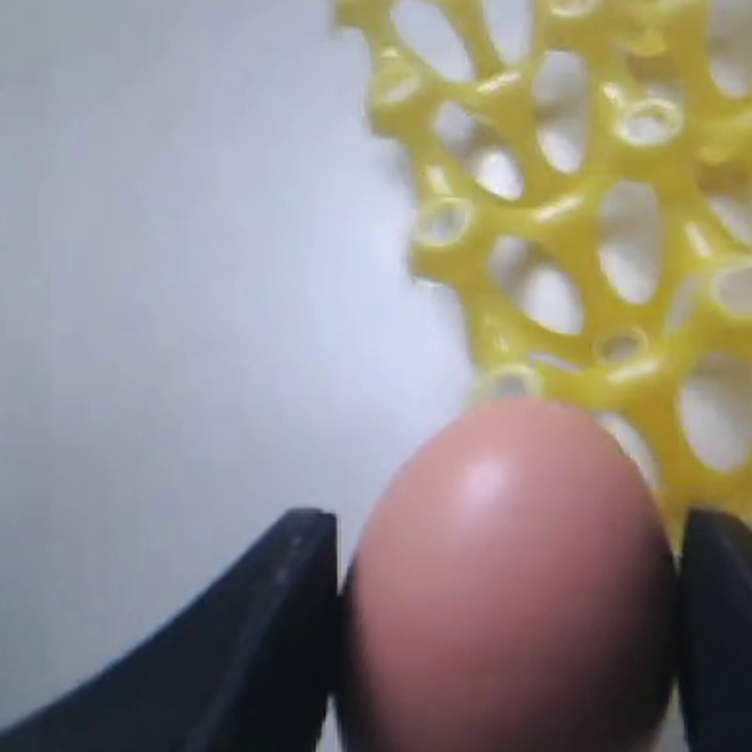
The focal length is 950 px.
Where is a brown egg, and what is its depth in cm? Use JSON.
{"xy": [510, 646], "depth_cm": 10.3}
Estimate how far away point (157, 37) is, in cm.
35.4
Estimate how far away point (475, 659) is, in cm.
10.3
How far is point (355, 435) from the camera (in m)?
0.244
